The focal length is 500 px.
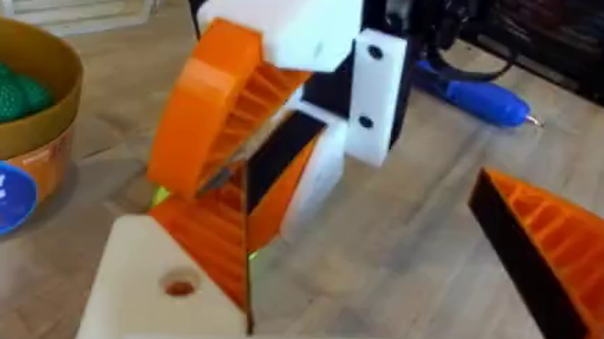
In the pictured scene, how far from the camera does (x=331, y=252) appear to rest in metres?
0.406

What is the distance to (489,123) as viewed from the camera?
69.4 cm

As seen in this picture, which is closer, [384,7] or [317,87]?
[384,7]

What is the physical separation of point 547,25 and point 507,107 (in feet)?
4.114

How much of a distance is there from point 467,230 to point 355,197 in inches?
4.28

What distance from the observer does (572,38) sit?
5.613 ft

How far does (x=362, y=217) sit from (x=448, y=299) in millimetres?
94

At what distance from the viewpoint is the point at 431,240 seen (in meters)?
0.460

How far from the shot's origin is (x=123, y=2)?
0.591 metres

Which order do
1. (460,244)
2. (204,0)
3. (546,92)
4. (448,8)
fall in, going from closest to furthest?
(448,8) → (204,0) → (460,244) → (546,92)

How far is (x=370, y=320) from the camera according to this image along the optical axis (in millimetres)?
365

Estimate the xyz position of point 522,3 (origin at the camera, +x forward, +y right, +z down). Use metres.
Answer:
(1.760, 0.725, -0.552)

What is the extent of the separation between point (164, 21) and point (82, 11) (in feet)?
0.384

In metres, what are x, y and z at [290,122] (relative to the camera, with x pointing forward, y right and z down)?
(0.247, -0.006, -0.023)

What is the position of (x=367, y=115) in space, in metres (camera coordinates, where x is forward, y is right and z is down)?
(0.233, 0.029, -0.025)

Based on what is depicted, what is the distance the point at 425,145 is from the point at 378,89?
1.271 ft

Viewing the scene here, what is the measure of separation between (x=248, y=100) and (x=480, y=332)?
31.2cm

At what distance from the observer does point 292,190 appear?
0.233m

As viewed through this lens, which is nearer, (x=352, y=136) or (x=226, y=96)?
(x=226, y=96)

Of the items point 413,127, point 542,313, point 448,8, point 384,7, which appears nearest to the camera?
point 542,313

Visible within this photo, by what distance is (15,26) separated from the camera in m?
0.337

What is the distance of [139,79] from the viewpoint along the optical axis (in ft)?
1.689
